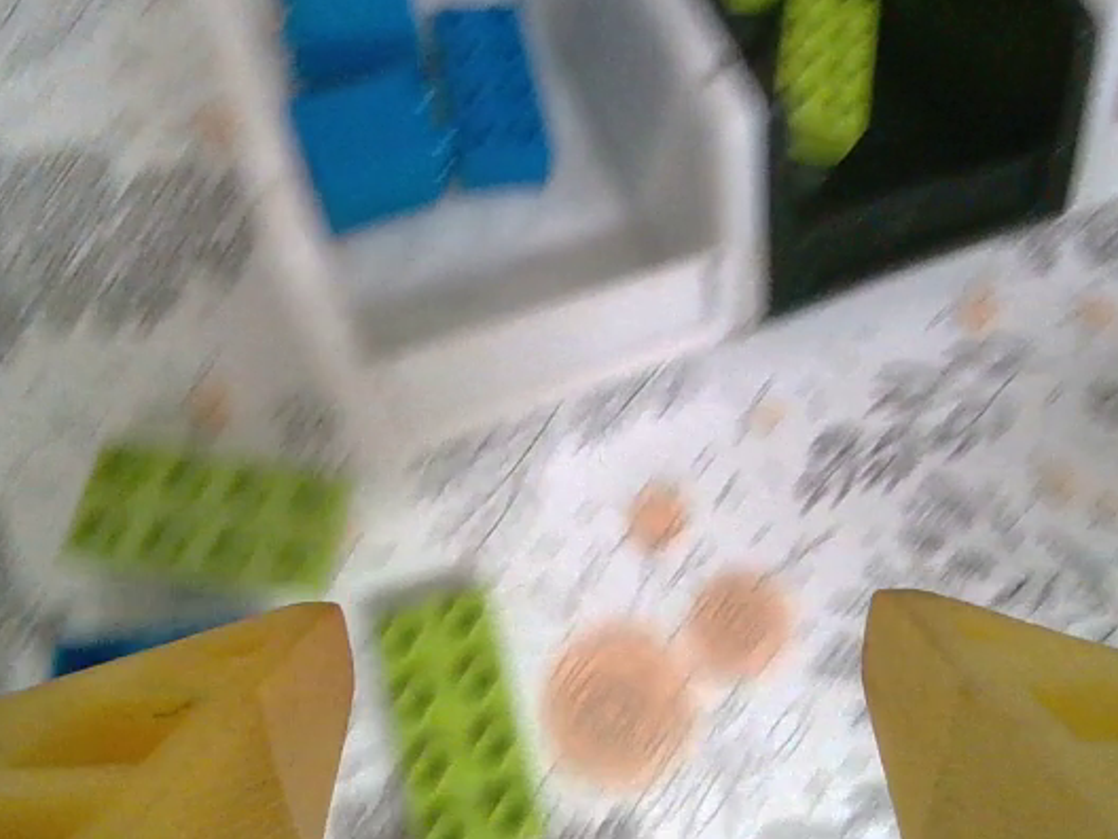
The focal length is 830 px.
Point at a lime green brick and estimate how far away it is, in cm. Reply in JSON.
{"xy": [462, 717], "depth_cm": 20.9}
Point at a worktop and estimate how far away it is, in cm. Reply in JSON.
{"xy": [1008, 441], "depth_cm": 27.3}
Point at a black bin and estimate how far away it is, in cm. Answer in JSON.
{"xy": [924, 187], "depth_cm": 25.0}
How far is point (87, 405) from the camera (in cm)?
23.4
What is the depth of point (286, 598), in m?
0.220
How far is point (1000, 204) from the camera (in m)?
0.264
